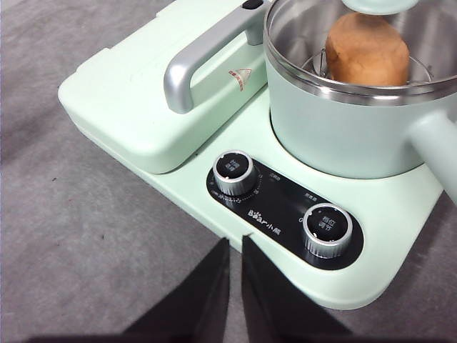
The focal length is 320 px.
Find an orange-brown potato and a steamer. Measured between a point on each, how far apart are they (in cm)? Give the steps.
Orange-brown potato: pixel (365, 51), depth ≈ 22.1 cm
Steamer: pixel (343, 135), depth ≈ 22.3 cm
Gap across the image ≈ 5.9 cm
Depth gap = 22.3 - 22.1 = 0.2 cm
Distance = √(gap across the image² + depth gap²) = √(5.9² + 0.2²) = 5.9 cm
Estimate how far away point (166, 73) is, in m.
0.27
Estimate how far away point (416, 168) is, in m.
0.26
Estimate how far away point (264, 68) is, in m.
0.33
